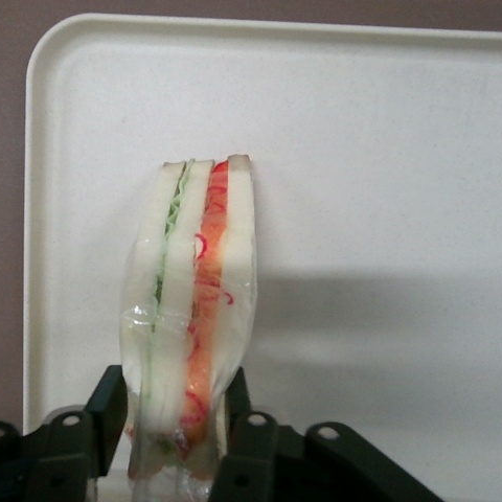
Is 3 in more than the distance from the fingertips to the tray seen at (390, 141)?

no

Going by the picture from the wrist, should the gripper shift up or shift down to point at the plastic-wrapped triangular white-bread sandwich?

Up in the wrist-cam view.

